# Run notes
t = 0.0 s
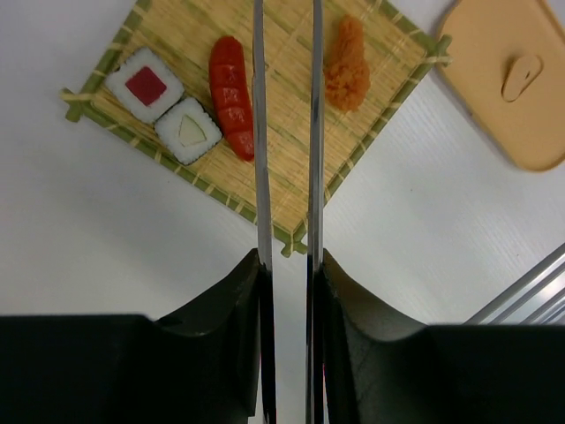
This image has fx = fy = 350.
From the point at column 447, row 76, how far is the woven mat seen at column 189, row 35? 220 mm.
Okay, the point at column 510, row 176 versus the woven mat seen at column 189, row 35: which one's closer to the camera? The woven mat seen at column 189, row 35.
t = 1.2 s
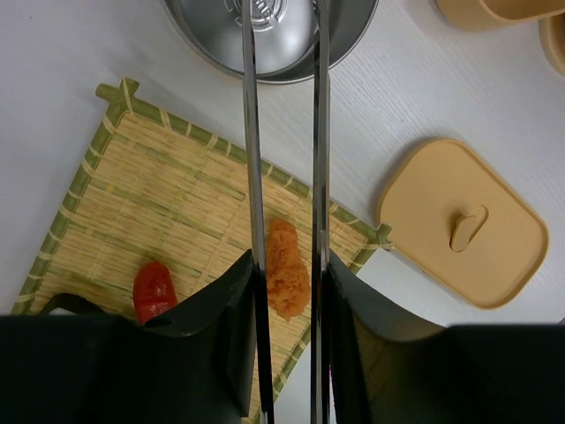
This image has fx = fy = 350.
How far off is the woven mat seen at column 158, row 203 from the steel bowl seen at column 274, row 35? 136 mm.
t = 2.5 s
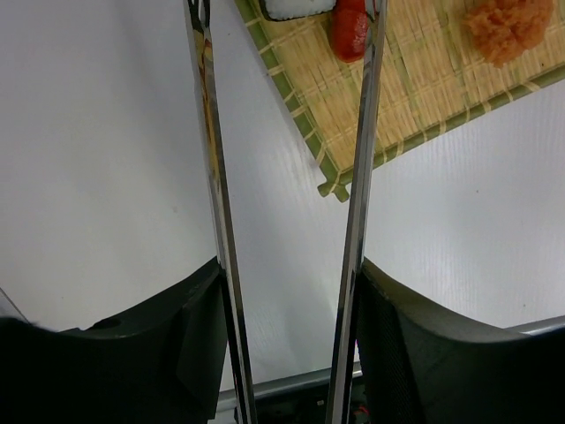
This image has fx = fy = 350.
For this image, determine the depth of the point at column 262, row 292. 316 mm.
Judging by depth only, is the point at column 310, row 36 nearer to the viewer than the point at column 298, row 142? Yes.
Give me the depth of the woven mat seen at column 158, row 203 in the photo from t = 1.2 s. 236 mm.
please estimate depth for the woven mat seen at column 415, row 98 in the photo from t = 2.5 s 237 mm.
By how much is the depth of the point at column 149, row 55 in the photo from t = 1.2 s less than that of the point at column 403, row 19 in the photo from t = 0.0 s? 59 mm.
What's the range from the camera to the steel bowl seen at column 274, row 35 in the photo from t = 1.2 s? 225 mm.
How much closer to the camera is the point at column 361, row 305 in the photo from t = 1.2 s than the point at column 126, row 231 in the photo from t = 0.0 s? 217 mm.
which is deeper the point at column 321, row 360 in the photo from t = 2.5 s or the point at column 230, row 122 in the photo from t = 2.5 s The point at column 321, row 360 in the photo from t = 2.5 s.
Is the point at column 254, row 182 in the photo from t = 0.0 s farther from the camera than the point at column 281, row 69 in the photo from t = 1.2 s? Yes.
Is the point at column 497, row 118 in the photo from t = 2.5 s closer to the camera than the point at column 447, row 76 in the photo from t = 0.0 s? Yes.
